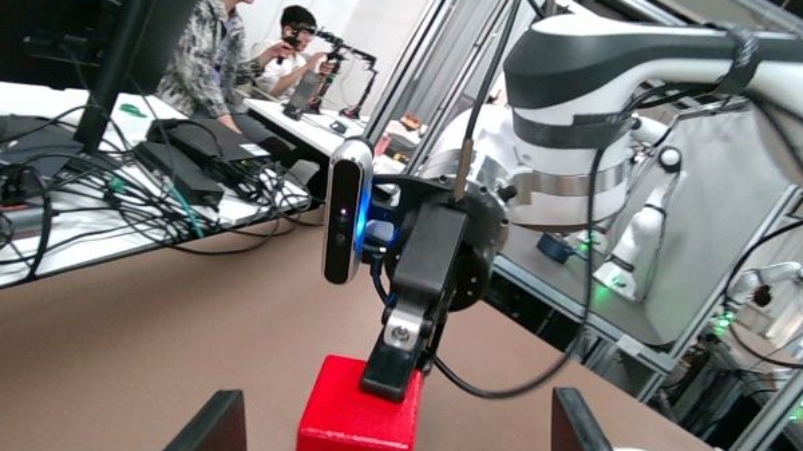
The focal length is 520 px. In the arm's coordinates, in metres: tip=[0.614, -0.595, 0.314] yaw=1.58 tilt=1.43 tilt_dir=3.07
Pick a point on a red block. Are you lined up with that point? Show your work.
Red block: pixel (355, 444)
Spot straight below the gripper: below the image
Offset right in the image: about 0.019 m
Offset up in the image: about 0.096 m
Image right, in the arm's axes = (cos(yaw), sin(yaw)) = (cos(1.58), sin(1.58)) = (-0.009, 1.000)
Image up, in the arm's axes = (-sin(yaw), cos(yaw)) = (-1.000, -0.009)
Move = offset right * image right + offset up * image up = 0.019 * (-0.009, 1.000) + 0.096 * (-1.000, -0.009) = (-0.096, 0.018) m
Target = tip + move = (0.614, -0.595) + (-0.096, 0.018) = (0.518, -0.577) m
Distance to move = sqrt((-0.096)^2 + 0.018^2) = 0.098 m
Lined up (within 0.02 m)? 0.098 >= 0.02, so no
